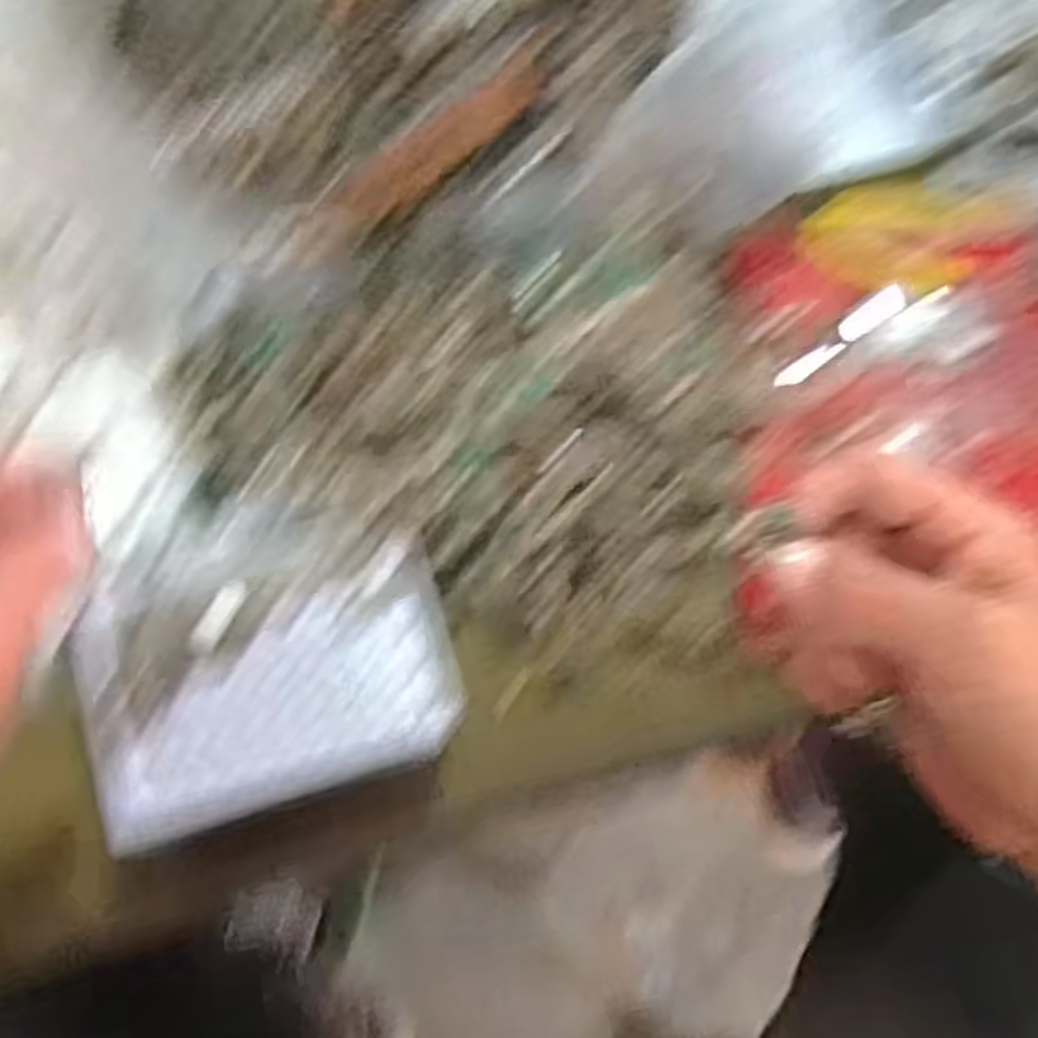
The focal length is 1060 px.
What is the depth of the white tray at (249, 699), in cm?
41.8
